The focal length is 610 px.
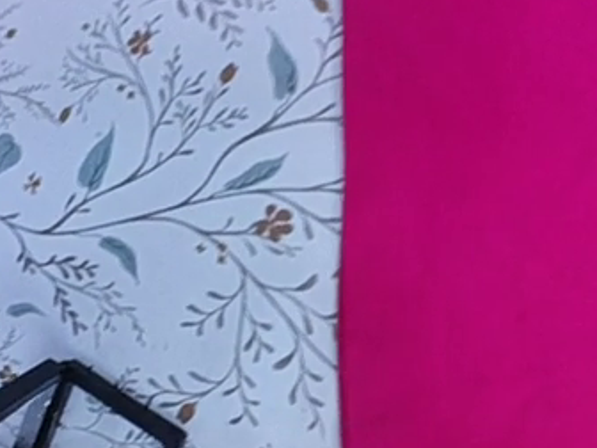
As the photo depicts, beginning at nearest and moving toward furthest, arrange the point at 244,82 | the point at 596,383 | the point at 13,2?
the point at 596,383 < the point at 244,82 < the point at 13,2

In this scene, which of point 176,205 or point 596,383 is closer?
point 596,383

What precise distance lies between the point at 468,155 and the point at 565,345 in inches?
3.33

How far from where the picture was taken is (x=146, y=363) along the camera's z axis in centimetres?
26.4

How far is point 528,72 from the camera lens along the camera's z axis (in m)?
0.227

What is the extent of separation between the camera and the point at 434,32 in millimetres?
236

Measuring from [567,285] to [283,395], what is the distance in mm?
126

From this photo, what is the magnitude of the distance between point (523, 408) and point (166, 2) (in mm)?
235

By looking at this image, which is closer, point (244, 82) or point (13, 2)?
point (244, 82)

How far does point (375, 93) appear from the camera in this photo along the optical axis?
241 millimetres

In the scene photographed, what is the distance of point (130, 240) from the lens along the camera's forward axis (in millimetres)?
266

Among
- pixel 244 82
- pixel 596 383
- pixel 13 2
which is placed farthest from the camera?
pixel 13 2

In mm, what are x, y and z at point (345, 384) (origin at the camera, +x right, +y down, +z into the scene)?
(20, 66, 242)

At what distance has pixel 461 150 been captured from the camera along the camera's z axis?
0.233 metres

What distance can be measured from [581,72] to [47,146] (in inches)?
9.60

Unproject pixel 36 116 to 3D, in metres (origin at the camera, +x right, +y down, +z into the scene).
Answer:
(-0.129, -0.055, 0.279)

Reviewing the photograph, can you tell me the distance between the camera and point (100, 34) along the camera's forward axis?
27.1cm

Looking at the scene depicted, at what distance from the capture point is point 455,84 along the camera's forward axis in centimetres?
23.4

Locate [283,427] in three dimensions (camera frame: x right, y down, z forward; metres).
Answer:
(-0.006, 0.087, 0.249)

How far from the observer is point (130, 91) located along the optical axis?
26.7 centimetres

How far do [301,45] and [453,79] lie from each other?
0.065 m

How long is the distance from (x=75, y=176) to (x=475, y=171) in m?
0.180

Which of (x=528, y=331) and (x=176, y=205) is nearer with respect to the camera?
(x=528, y=331)
